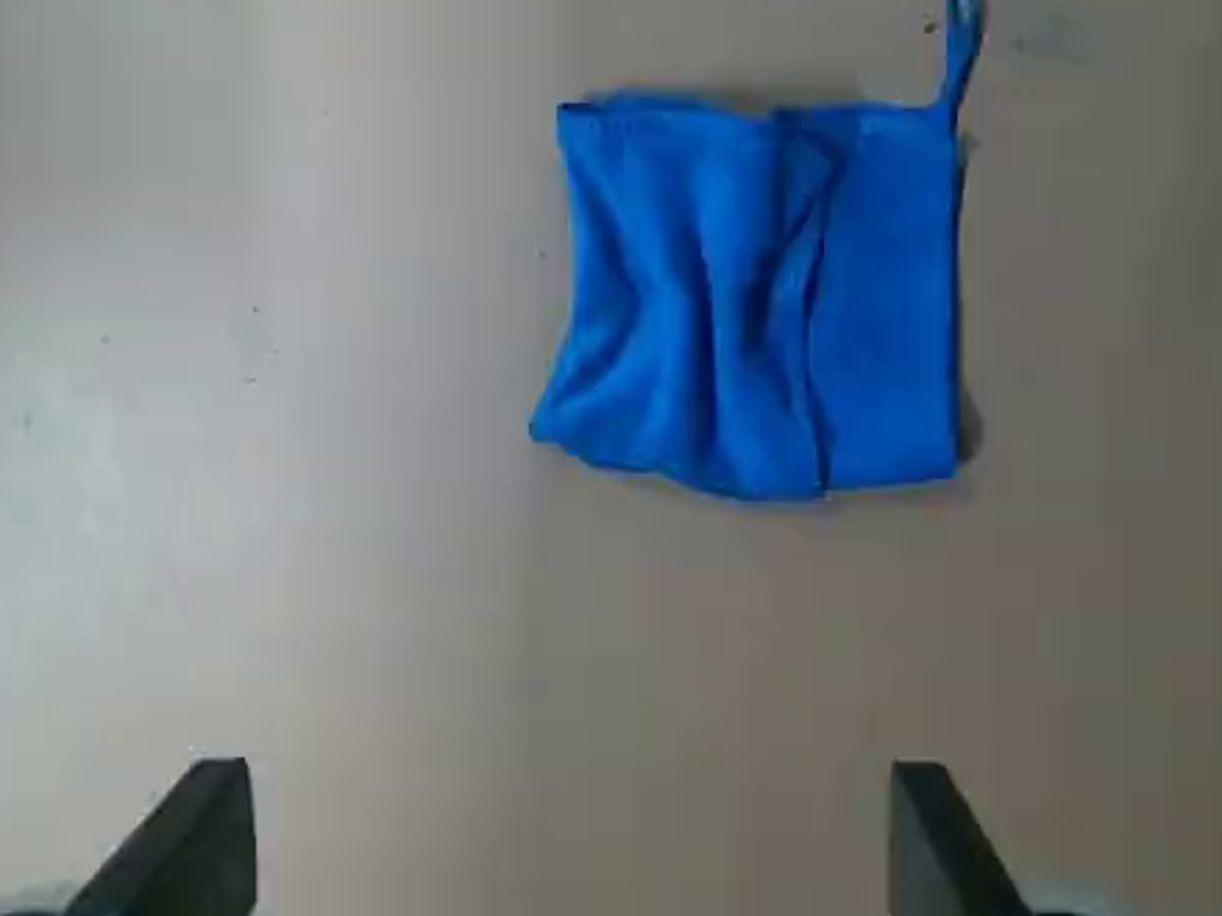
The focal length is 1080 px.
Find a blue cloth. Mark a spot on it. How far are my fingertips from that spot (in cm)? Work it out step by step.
Where the fingertips would meet: pixel (579, 772), depth ≈ 15.6 cm
Blue cloth: pixel (761, 335), depth ≈ 40.4 cm
Ahead = object depth - fingertip depth = 40.4 - 15.6 = 24.8 cm
Right of the fingertips ≈ 5.5 cm
Down from the fingertips ≈ -7.7 cm
Straight-line distance = √(ahead² + right² + down²) = √(24.8² + 5.5² + (-7.7)²) = 26.5 cm
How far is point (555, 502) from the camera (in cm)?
43.8
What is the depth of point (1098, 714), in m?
0.45
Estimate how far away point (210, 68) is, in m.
0.40
